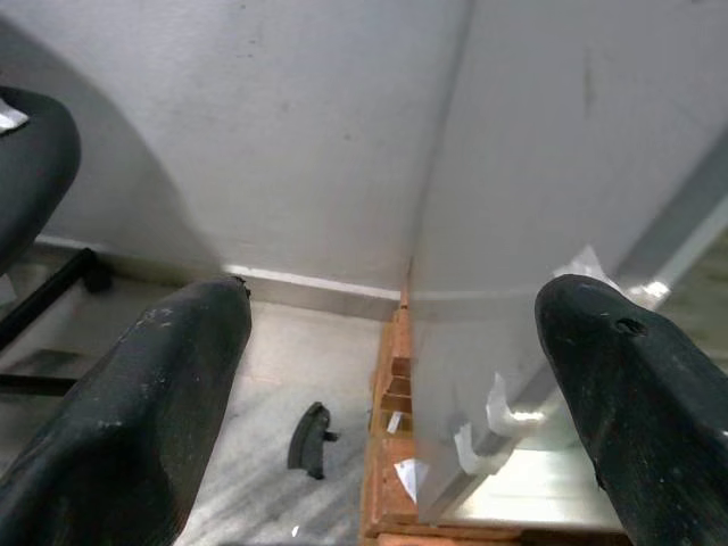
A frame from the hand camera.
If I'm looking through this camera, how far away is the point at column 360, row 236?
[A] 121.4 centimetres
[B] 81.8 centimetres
B
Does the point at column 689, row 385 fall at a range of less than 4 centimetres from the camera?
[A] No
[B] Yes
A
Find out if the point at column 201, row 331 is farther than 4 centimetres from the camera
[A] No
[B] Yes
B
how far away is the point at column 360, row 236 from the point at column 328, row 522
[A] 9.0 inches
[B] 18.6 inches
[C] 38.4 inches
B
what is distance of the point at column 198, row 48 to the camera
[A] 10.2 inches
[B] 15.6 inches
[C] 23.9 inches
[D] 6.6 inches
C
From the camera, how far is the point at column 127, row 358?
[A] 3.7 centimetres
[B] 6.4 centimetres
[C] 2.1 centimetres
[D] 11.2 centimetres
B
